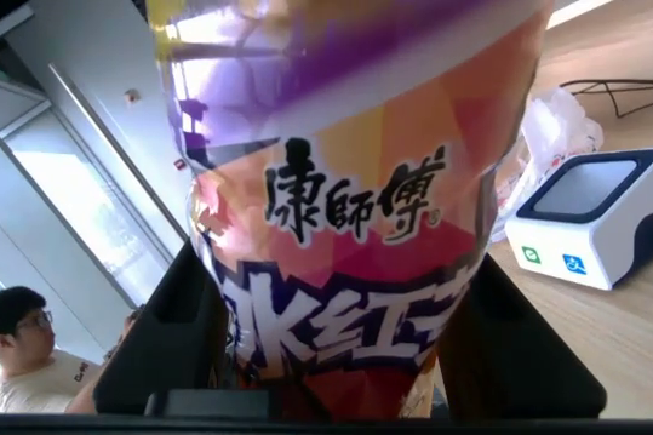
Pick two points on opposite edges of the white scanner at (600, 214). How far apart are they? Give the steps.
Real size ≈ 12.2 cm
Edge pixels: (561, 165), (641, 266)
Apparent size = √((641 - 561)² + (266 - 165)²) = 129 px
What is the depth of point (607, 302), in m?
0.316
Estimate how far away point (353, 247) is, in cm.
6.4
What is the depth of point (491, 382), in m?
0.071
